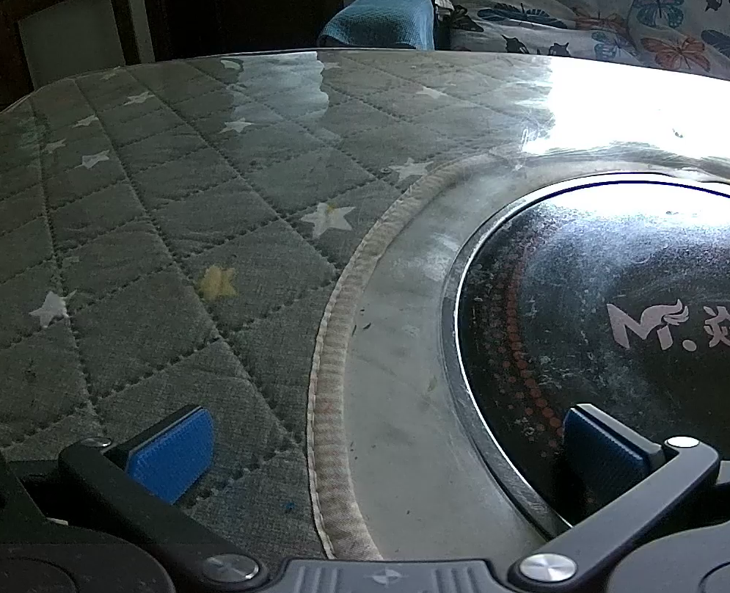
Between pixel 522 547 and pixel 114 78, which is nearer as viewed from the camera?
pixel 522 547

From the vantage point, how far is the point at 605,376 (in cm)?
17.3

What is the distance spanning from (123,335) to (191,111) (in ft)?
0.79

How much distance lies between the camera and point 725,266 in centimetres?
21.4

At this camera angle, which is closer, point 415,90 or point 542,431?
point 542,431

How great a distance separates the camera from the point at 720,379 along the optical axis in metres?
0.17

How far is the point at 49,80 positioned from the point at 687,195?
2.79 meters

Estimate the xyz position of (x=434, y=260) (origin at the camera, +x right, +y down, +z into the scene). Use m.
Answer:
(0.029, -0.015, 0.225)

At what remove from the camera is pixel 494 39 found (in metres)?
1.41

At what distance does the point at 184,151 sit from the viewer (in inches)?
12.65

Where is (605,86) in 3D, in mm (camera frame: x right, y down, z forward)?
(192, -167, 385)

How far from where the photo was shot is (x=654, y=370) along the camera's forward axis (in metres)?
0.17

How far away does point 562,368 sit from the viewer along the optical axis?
0.18 metres

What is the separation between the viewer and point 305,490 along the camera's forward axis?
145 millimetres

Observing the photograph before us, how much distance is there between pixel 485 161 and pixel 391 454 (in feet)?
0.61

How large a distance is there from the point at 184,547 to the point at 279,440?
0.09 metres

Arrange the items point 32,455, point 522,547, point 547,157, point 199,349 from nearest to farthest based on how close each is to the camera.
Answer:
point 522,547, point 32,455, point 199,349, point 547,157

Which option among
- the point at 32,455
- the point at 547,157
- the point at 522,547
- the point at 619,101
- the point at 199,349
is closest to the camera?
the point at 522,547

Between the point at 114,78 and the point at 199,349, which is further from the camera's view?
the point at 114,78

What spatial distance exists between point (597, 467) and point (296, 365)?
10.2 cm

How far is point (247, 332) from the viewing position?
0.638ft

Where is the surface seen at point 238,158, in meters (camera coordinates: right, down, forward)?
(-0.074, -0.079, 0.305)

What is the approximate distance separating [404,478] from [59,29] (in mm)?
2711
